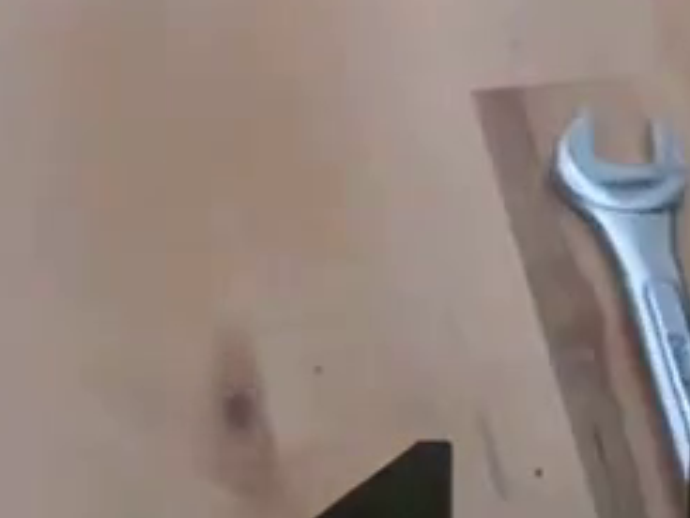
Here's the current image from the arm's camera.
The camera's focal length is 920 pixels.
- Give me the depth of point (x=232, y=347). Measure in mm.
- ~148mm
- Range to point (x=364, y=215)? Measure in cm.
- ~16.0cm
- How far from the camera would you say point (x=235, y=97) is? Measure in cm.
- ~17.1cm
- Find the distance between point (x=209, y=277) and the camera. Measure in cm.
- ~15.4cm
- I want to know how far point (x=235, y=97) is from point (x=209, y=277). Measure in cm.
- ~3.6cm
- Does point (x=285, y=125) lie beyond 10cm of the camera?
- Yep
